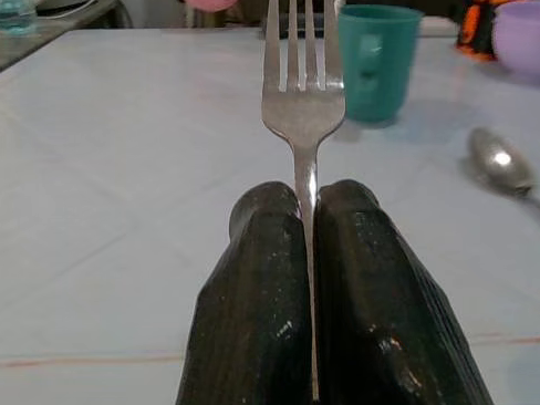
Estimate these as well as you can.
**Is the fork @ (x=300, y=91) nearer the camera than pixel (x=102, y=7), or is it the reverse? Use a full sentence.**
Between the fork @ (x=300, y=91) and pixel (x=102, y=7), the lens is nearest to the fork @ (x=300, y=91).

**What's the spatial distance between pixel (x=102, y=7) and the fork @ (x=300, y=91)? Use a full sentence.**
In the real scene, pixel (x=102, y=7) and the fork @ (x=300, y=91) are separated by 93.4 centimetres, point to point.

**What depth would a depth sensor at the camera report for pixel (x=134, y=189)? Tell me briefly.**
In camera coordinates, pixel (x=134, y=189) has a depth of 29.2 centimetres.

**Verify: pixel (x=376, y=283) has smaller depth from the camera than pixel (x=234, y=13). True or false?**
True

